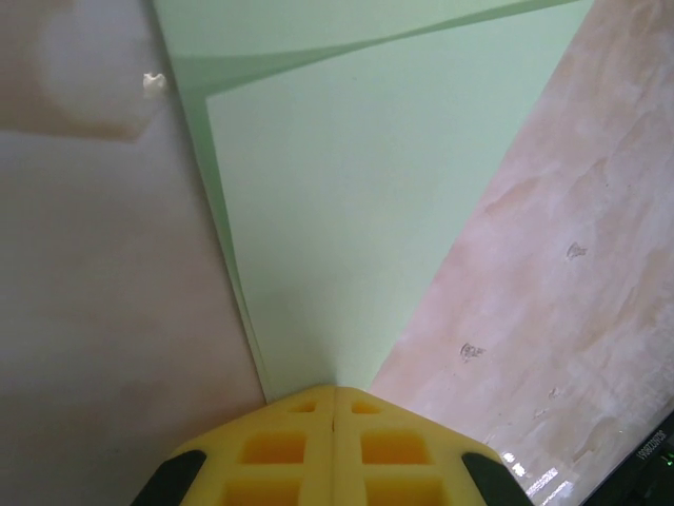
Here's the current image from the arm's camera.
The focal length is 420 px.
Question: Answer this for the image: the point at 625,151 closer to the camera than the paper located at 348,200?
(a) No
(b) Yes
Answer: a

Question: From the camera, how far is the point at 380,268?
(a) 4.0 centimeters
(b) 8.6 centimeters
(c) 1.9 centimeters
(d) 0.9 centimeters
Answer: b

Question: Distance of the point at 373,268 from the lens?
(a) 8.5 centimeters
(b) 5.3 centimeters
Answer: a

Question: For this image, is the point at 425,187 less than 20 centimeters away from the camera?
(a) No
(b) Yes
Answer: b

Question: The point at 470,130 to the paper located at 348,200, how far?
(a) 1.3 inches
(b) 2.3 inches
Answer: a

